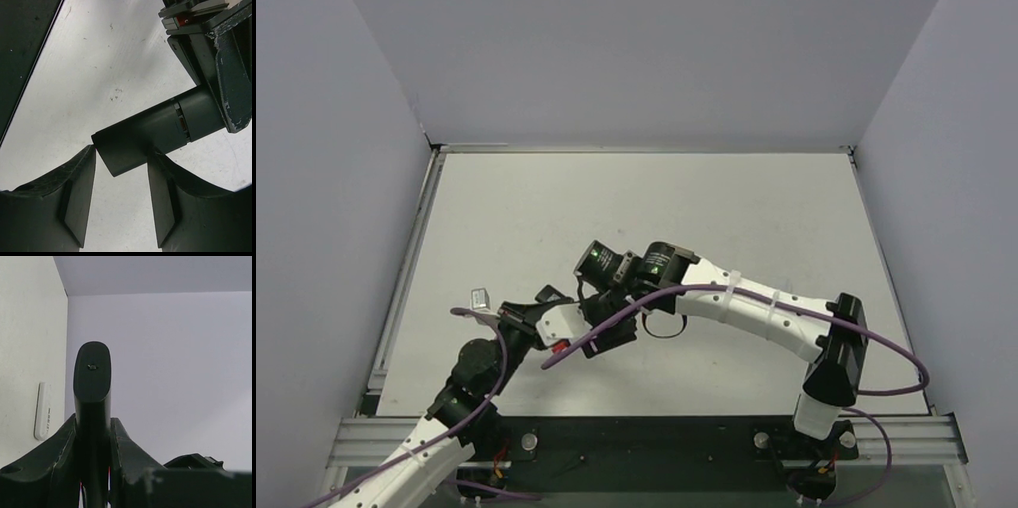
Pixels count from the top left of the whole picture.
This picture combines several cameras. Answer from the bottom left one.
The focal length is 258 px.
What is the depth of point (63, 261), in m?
0.813
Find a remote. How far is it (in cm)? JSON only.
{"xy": [90, 382], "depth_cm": 9.3}
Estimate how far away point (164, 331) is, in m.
0.945
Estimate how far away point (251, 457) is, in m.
0.835
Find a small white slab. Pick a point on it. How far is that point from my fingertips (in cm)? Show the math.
Where the fingertips would meet: at (95, 421), depth ≈ 14.9 cm
Small white slab: at (43, 411), depth ≈ 57.4 cm
Ahead = object depth - fingertip depth = 57.4 - 14.9 = 42.5 cm
Right of the fingertips ≈ -13.1 cm
Down from the fingertips ≈ 2.8 cm
Distance = √(ahead² + right² + down²) = √(42.5² + (-13.1)² + 2.8²) = 44.6 cm
